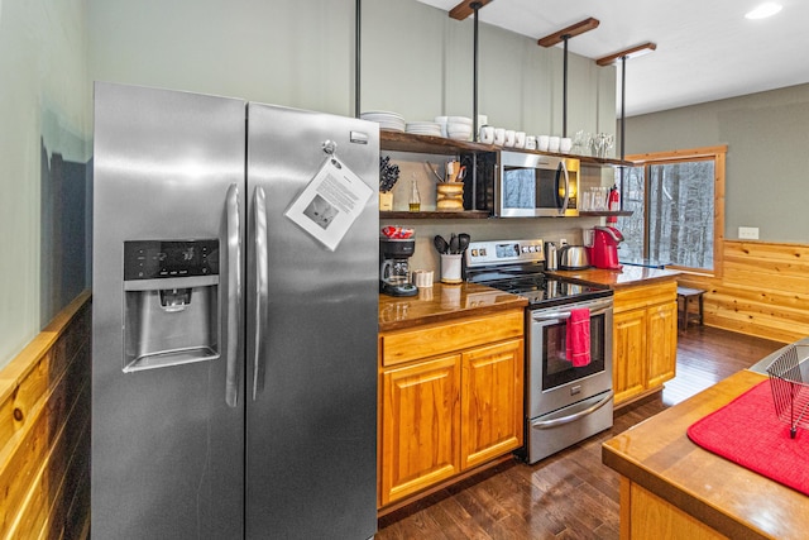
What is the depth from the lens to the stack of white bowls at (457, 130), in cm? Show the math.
Edges: (446, 128), (472, 128)
True size across the view ~ 15.3 cm
Apparent size = 472 - 446 = 26 px
Focal length ~ 450 px
Distance = focal length * true size / apparent size = 450 * 15.3 / 26 = 264.8 cm
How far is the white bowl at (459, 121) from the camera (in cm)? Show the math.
Edges: (447, 119), (472, 121)
True size across the view ~ 14.8 cm
Apparent size = sqrt((472 - 447)**2 + (121 - 119)**2) = 25 px
Distance = focal length * true size / apparent size = 450 * 14.8 / 25 = 266.4 cm
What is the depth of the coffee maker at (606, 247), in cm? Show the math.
Edges: (607, 225), (607, 269)
True size across the view ~ 33.9 cm
Apparent size = 269 - 225 = 44 px
Distance = focal length * true size / apparent size = 450 * 33.9 / 44 = 346.7 cm
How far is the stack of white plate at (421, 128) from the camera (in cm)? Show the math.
Edges: (405, 126), (441, 130)
True size across the view ~ 19.8 cm
Apparent size = sqrt((441 - 405)**2 + (130 - 126)**2) = 36 px
Distance = focal length * true size / apparent size = 450 * 19.8 / 36 = 247.5 cm
